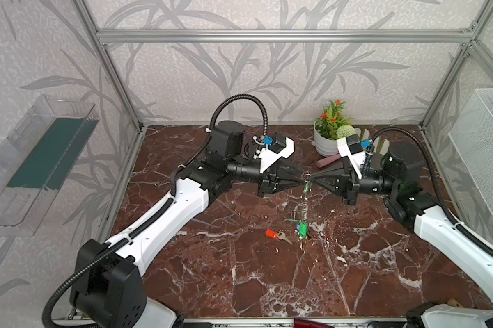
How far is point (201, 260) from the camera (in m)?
0.881
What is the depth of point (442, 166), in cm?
116.7
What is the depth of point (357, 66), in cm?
109.2
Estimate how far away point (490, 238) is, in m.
0.930
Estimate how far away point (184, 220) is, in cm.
53.7
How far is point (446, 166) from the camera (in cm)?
116.0
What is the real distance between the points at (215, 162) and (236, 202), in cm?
41.5
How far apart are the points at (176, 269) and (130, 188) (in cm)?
35.0
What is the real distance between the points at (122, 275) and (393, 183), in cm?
52.9
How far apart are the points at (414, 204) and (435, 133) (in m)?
0.779
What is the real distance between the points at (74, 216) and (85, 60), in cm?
48.4
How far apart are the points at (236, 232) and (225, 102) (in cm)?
49.6
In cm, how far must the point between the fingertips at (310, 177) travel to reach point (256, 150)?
15.1
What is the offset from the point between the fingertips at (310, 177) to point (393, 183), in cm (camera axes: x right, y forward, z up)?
17.0, -4.5, -0.8
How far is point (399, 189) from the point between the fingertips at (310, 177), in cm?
18.7
